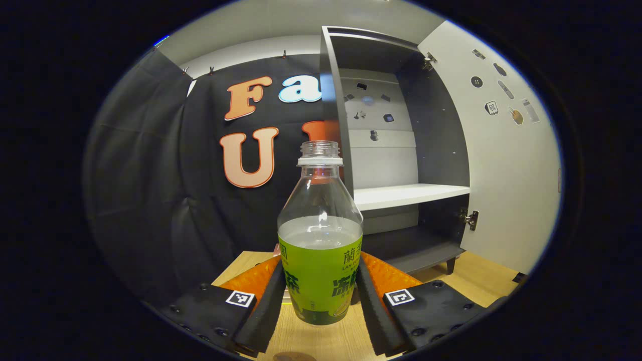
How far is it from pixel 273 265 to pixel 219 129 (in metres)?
0.842

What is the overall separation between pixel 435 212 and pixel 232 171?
88.4 cm

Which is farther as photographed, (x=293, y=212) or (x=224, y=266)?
(x=224, y=266)

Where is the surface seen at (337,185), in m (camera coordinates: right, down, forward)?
(0.012, 0.003, 0.111)

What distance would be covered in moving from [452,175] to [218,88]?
1.233 m

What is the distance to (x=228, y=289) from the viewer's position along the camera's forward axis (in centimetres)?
6.8

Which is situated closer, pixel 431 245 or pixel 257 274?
pixel 257 274

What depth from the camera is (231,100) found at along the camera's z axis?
0.669m

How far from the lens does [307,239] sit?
0.092 m

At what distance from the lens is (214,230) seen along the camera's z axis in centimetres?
70.9

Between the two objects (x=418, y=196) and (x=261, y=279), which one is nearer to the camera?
(x=261, y=279)

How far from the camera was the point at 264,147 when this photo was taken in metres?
0.683

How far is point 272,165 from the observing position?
27.33 inches

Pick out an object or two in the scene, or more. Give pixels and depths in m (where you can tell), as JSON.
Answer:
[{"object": "bottle", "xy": [320, 235], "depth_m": 0.093}, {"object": "white shelf", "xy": [409, 194]}, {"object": "cabinet", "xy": [401, 150], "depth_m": 0.557}, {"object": "wooden tabletop", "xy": [326, 341]}]

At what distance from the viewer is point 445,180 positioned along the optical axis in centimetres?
41.5

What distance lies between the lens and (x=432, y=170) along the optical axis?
47.6cm

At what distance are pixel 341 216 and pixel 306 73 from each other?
929 mm

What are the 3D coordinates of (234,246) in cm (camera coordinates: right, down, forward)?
(-49.0, 42.6, 75.2)
